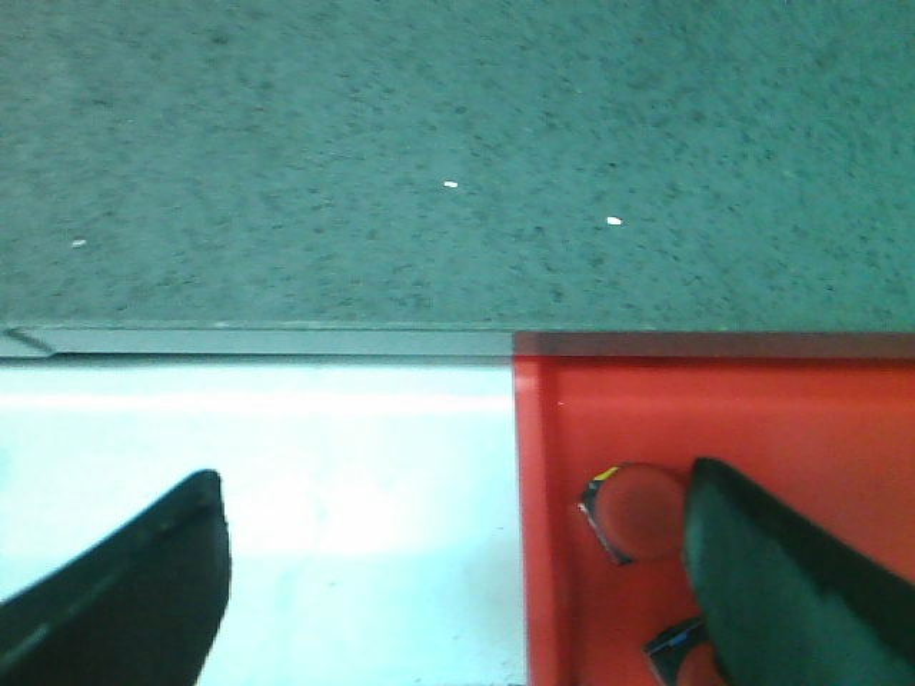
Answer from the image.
### Compared with the jaws, is the red button at (635,512) on the left or the right?
right

### Is the gripper going to be short of the red button at (635,512) even after moving 23 cm in the direction it points?
no

### Does reaching the red tray at (715,415) mean moving the hand left or right?
right

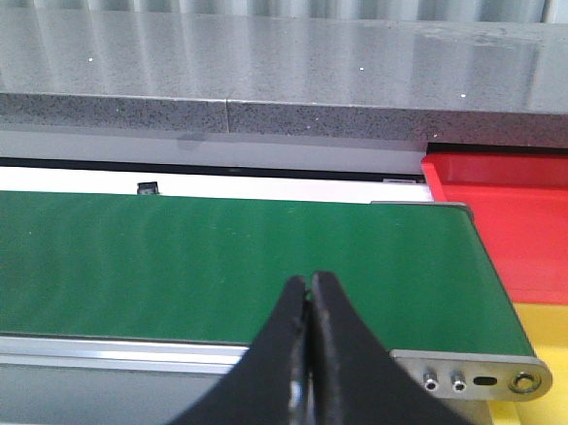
### Compared with the jaws, is the red tray at (544,222) on the left or the right?
right

### Is the gripper going to be short of the red tray at (544,222) even after moving 51 cm in the direction it points?
no

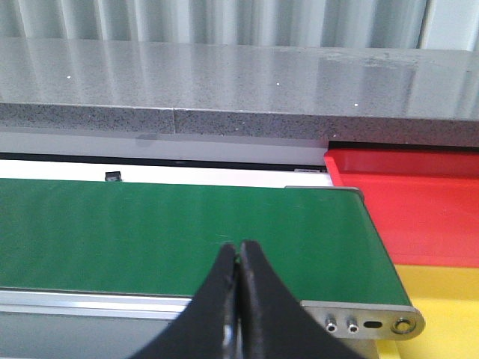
### Compared with the jaws, is the green belt at (179,224) on the left or the right?
left

### Is the gripper going to be short of the green belt at (179,224) even after moving 27 cm in the direction it points?
no

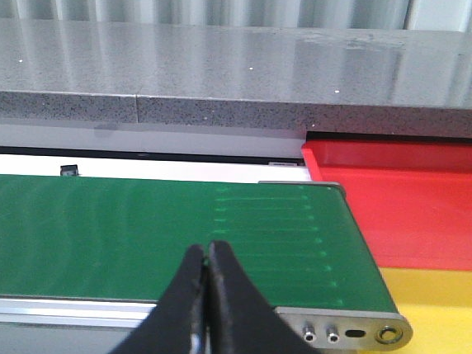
### Compared with the jaws, is the yellow tray at (431,313) on the left or the right?
right

### Is the gripper going to be short of the yellow tray at (431,313) even after moving 30 cm in the direction it points?
no

